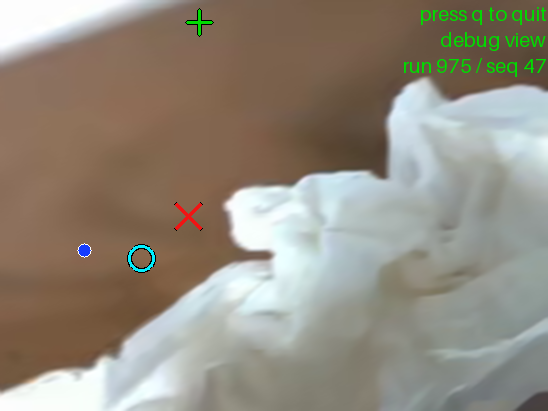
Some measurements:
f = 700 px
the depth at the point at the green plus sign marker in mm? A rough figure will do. 360 millimetres
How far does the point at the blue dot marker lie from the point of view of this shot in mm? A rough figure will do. 334 millimetres
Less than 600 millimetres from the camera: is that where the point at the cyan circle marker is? yep
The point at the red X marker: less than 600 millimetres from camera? yep
